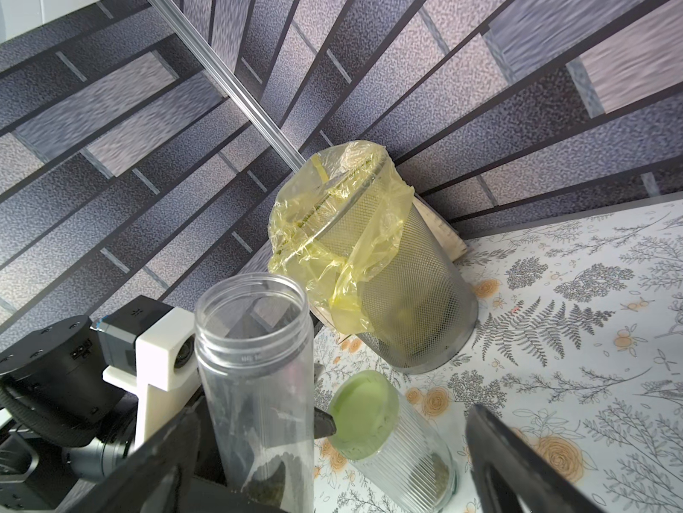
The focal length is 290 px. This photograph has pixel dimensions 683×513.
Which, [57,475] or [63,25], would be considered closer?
[57,475]

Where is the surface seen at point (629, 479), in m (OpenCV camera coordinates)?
(0.227, 0.165, 0.236)

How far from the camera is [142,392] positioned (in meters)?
0.150

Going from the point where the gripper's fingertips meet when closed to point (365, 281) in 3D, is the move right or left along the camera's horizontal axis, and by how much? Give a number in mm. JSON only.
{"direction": "right", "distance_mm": 32}

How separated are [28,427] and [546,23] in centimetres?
63.0

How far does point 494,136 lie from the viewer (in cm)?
50.1

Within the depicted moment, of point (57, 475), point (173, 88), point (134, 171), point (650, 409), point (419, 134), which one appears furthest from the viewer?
point (173, 88)

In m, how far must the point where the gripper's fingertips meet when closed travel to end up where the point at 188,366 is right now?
0.100

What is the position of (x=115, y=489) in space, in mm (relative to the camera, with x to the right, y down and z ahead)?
(-51, 49, 62)

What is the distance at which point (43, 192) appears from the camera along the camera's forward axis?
22.70 inches

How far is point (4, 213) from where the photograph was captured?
21.42 inches

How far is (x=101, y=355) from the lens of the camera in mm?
196

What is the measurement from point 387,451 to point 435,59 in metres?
0.518

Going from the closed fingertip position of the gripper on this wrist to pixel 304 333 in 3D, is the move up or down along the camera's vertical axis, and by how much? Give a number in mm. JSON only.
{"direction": "up", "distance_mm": 21}

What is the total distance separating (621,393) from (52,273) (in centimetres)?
92.4

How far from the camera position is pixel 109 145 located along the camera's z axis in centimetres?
64.2

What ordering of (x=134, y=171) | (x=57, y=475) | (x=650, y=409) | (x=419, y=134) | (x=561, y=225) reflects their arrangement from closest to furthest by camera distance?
(x=57, y=475) → (x=650, y=409) → (x=561, y=225) → (x=419, y=134) → (x=134, y=171)

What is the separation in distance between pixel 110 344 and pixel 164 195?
25.93 inches

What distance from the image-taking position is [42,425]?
0.609 feet

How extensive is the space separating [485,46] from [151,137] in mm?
728

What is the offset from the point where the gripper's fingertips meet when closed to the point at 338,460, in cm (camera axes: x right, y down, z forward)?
(-0.2, 24.6, 35.2)

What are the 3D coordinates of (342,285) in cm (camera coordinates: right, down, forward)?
(0.1, 3.2, 33.9)

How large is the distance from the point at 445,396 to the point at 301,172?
0.406 m

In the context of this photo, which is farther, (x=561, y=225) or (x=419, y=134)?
(x=419, y=134)

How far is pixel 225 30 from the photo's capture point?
687 millimetres

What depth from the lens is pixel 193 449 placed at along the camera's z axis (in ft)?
0.297

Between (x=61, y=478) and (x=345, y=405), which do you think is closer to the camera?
(x=61, y=478)
